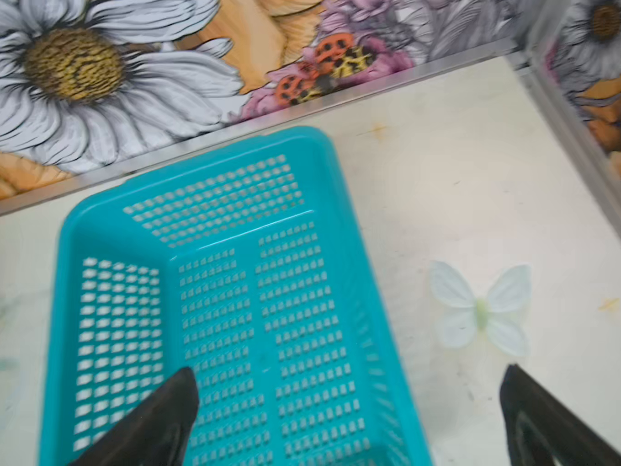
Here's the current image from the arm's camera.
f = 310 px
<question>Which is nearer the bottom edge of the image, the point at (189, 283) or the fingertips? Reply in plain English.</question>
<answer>The fingertips are closer to the bottom edge than the point at (189, 283).</answer>
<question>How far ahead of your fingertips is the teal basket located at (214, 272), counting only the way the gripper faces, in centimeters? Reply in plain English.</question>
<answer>Ignoring sideways offset, the teal basket located at (214, 272) is ahead of the fingertips along the gripper's axis by 23.4 centimeters.</answer>
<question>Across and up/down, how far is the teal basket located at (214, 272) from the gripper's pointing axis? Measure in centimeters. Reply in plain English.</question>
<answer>The sideways and vertical offset from the gripper's axis to the teal basket located at (214, 272) is 15.5 centimeters to the left and 14.1 centimeters down.</answer>
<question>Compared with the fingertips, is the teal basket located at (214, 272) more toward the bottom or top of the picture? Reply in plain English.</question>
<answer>The teal basket located at (214, 272) is closer to the top edge than the fingertips.</answer>
